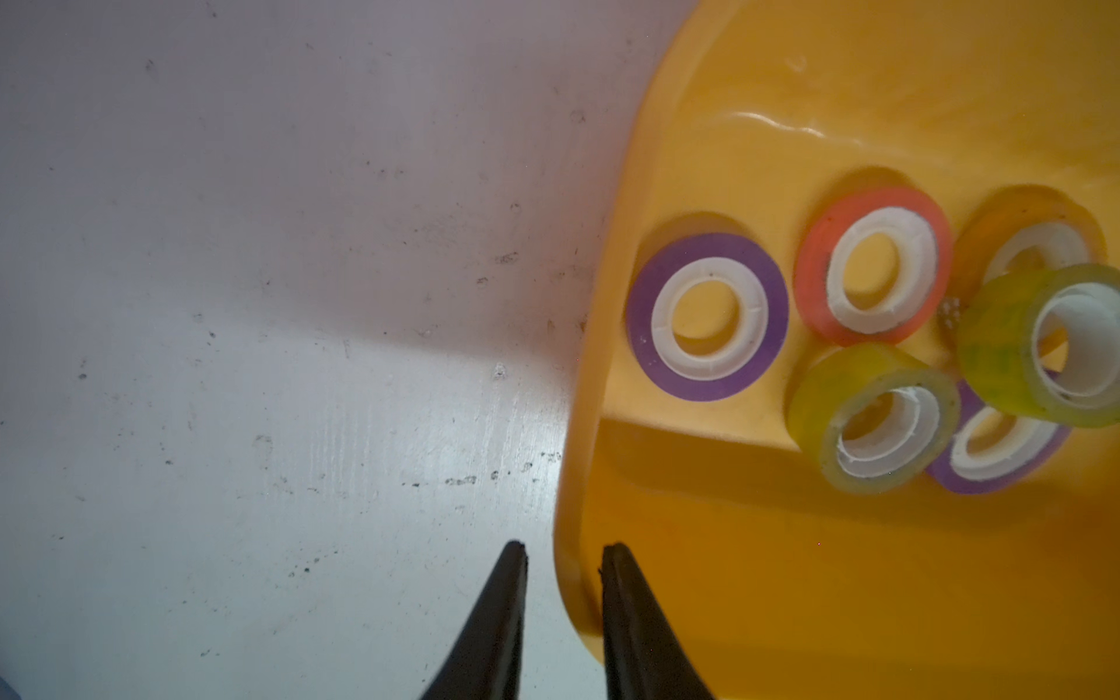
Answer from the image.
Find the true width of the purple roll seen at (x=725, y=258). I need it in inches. Looks like 2 inches.
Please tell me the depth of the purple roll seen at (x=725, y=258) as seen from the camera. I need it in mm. Around 133 millimeters.
